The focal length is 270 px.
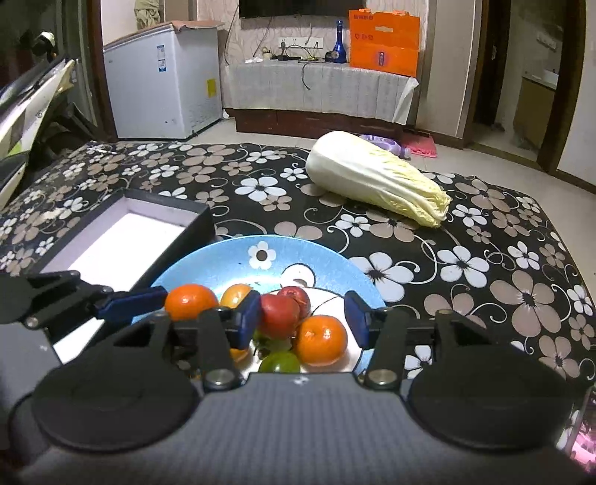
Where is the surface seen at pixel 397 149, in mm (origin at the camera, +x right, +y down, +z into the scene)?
(565, -476, 1533)

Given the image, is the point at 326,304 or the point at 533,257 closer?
the point at 326,304

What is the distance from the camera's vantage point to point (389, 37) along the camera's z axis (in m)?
1.236

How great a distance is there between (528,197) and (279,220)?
19.79 inches

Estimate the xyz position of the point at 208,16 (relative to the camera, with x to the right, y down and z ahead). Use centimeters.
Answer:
(-78.3, -177.2, 169.6)

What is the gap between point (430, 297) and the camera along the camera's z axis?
255 millimetres

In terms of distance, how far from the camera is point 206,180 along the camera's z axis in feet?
1.424

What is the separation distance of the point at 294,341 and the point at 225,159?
0.399 m

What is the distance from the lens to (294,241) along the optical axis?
0.269m

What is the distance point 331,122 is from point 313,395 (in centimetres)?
178.5

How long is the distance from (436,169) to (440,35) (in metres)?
1.002

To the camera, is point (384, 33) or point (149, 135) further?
point (149, 135)

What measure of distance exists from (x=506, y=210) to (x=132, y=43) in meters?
2.254

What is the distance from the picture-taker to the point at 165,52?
54.44 inches

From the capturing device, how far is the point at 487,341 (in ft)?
0.219

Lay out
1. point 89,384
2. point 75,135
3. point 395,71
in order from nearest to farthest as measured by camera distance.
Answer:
point 89,384
point 75,135
point 395,71

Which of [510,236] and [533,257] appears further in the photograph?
[510,236]

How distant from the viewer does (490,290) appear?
256mm

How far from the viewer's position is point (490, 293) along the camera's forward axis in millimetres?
252

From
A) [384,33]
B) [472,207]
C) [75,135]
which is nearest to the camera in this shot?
[472,207]

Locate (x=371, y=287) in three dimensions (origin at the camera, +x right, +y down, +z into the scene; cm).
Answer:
(5.8, 4.8, 22.3)

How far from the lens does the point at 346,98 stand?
1547 millimetres

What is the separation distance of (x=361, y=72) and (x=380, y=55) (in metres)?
0.166
